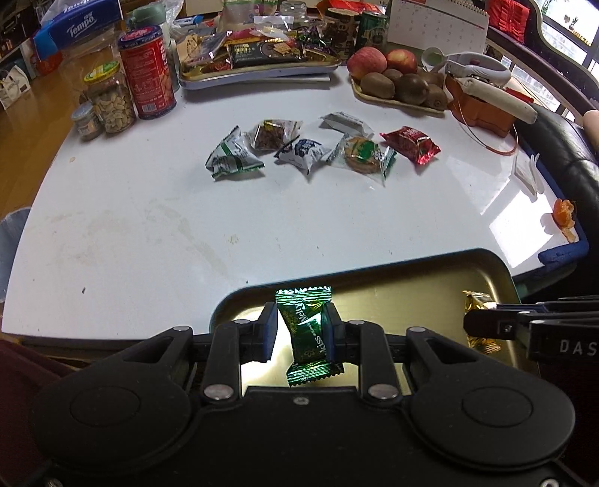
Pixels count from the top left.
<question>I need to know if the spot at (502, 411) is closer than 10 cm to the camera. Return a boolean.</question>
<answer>True</answer>
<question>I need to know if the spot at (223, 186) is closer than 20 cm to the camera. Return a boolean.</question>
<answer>False</answer>
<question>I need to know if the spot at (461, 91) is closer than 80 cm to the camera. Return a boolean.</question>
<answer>True</answer>
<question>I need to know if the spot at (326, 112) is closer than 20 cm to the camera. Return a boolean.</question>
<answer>False</answer>
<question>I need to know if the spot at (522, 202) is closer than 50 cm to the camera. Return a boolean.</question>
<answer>True</answer>
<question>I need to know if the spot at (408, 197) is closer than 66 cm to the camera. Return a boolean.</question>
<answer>True</answer>
